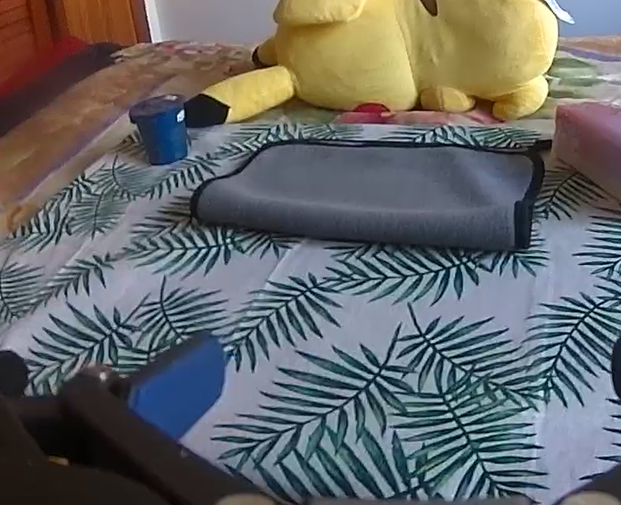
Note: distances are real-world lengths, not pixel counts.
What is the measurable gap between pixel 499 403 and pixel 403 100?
50.9 centimetres

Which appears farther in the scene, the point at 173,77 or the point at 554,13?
the point at 173,77

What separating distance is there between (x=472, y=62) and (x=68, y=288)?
0.525 m

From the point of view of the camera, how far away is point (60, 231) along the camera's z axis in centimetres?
55.5

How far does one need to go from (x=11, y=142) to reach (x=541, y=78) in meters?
0.734

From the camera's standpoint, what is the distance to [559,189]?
48.8cm

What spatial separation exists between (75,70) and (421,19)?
62.8 centimetres

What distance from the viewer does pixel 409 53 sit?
2.311 feet

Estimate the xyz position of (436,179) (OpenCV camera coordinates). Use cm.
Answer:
(11.2, -6.5, 51.5)

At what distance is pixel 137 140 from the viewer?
0.707 meters

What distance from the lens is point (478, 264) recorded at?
416mm

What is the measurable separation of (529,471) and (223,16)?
6.287 feet

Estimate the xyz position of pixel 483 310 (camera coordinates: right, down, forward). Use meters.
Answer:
(0.113, 0.039, 0.374)

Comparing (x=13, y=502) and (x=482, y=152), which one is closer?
(x=13, y=502)

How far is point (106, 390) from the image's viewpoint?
0.302ft

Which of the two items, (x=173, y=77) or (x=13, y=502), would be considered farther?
(x=173, y=77)

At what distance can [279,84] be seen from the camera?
0.744 meters

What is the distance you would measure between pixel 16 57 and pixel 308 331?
0.870 metres

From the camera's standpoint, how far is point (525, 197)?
1.518ft

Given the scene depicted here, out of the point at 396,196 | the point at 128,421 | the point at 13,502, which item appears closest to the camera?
the point at 13,502

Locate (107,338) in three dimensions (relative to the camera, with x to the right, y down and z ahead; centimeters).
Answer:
(-14.9, 6.3, 40.8)

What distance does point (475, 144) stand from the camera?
590 millimetres

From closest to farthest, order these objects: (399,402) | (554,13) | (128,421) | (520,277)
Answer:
1. (128,421)
2. (399,402)
3. (520,277)
4. (554,13)
